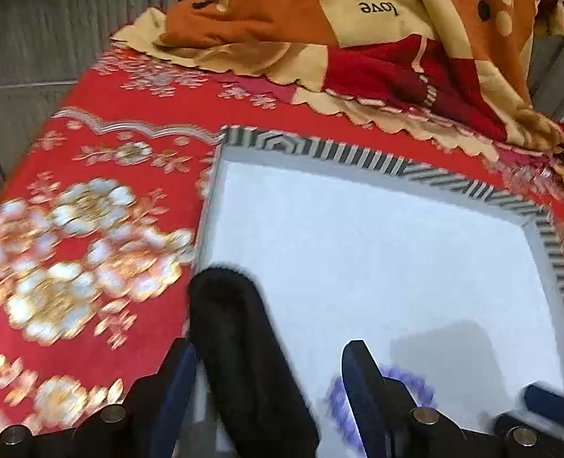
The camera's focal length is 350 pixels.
depth at the surface at (3, 46) (millimeters):
544
range to the white tray located at (443, 179) (millimeters):
282
excess range of the red cloth located at (73, 264) relative to the black velvet roll located at (249, 378) (millimeters):
59
point-to-point distance the white tray located at (443, 179)–the red cloth located at (73, 264) (millimeters):
297
distance camera to the surface at (103, 35) (millimeters):
582
lens-to-surface at (235, 34) distance (millimeters):
373
the surface at (282, 408) depth estimate (millimeters):
138
the surface at (206, 359) range from camera (millimeters):
148
